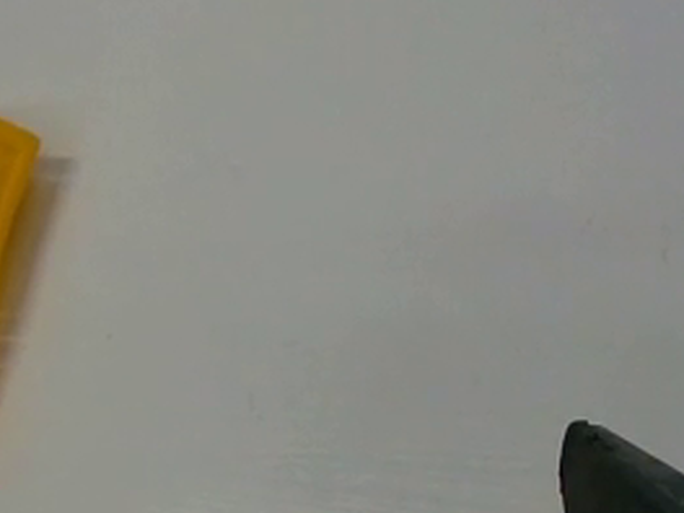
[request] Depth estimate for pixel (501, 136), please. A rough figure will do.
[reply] around 52 cm
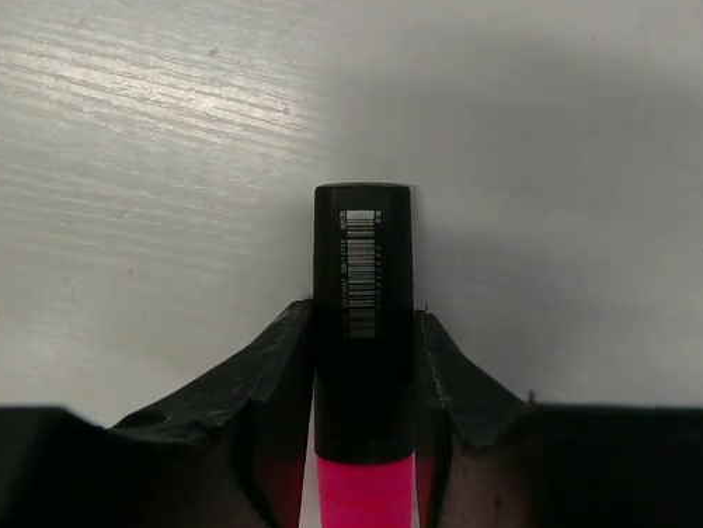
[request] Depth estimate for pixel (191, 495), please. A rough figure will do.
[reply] around 5 cm
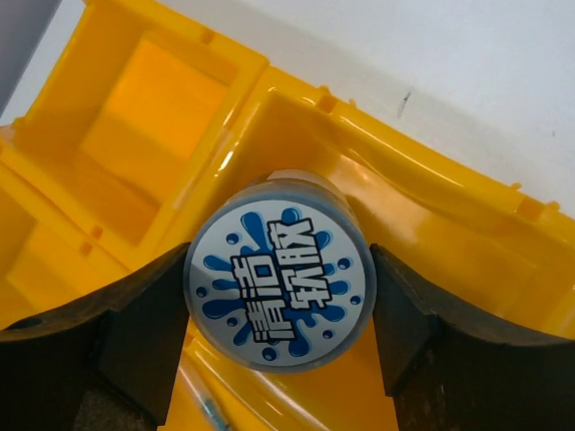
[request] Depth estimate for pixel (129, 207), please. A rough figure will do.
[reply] around 24 cm
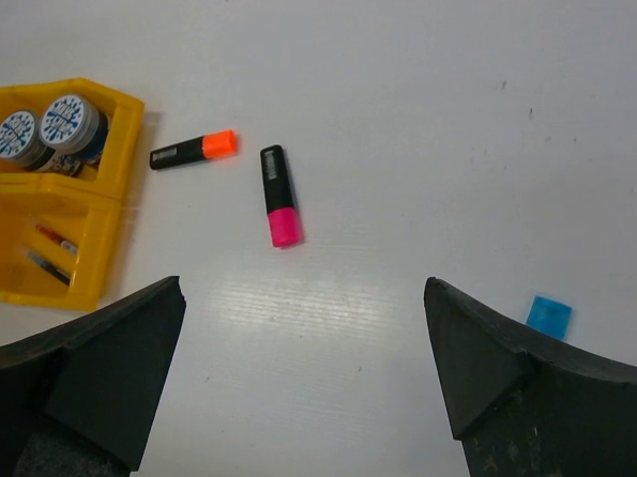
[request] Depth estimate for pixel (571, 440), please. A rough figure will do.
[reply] around 6 cm
